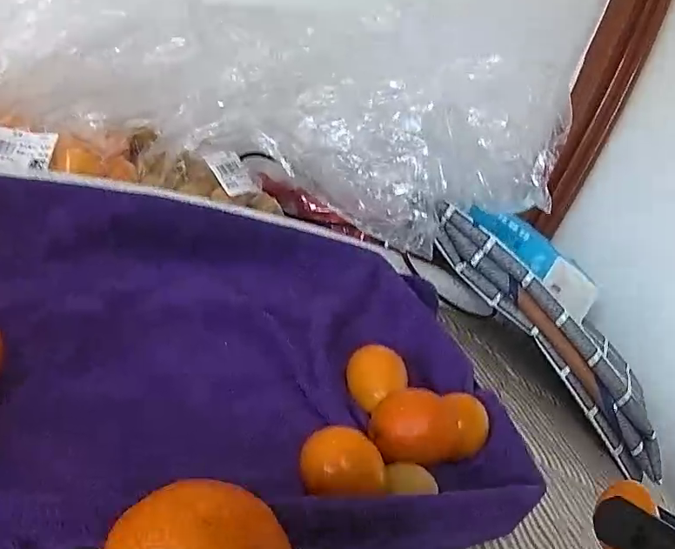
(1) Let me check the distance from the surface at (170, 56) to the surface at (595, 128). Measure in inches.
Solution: 22.3 in
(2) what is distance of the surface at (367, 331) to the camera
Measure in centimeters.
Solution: 32.4 cm
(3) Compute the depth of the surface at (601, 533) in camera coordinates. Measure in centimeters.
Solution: 17.5 cm
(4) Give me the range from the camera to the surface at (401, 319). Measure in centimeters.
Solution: 34.0 cm
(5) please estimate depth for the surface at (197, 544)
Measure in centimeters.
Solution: 8.8 cm
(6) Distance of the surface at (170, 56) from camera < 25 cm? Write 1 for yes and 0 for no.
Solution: 0
